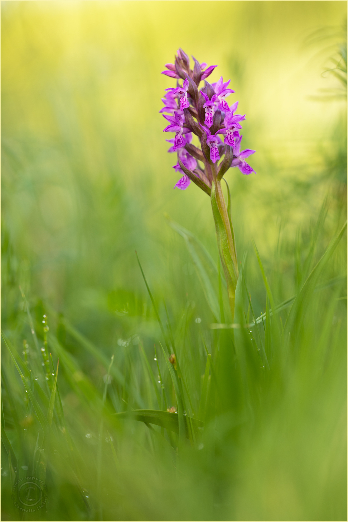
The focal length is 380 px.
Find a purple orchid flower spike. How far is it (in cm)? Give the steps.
Location: (209, 150)
Edges: (180, 47), (232, 319)
Size in the image = sqrt((232 - 180)**2 + (319 - 47)**2) = 277 px
Real size ~ 16.3 cm
Distance = focal length * real size / size in the image = 380 * 16.3 / 277 = 22.4 cm
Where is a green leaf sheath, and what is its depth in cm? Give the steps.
Location: (224, 242)
Edges: (215, 181), (233, 315)
Size in the image = sqrt((233 - 215)**2 + (315 - 181)**2) = 135 px
Real size ~ 7.8 cm
Distance = focal length * real size / size in the image = 380 * 7.8 / 135 = 22.0 cm
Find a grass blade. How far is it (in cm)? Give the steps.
Location: (201, 265)
Edges: (166, 214), (220, 318)
Size in the image = sqrt((220 - 166)**2 + (318 - 214)**2) = 117 px
Real size ~ 7.8 cm
Distance = focal length * real size / size in the image = 380 * 7.8 / 117 = 25.3 cm
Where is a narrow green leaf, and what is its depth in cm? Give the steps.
Location: (154, 304)
Edges: (135, 251), (169, 352)
Size in the image = sqrt((169 - 135)**2 + (352 - 251)**2) = 107 px
Real size ~ 5.4 cm
Distance = focal length * real size / size in the image = 380 * 5.4 / 107 = 19.2 cm
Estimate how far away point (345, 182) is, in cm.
35.0
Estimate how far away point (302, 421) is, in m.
0.16
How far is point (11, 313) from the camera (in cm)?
30.7
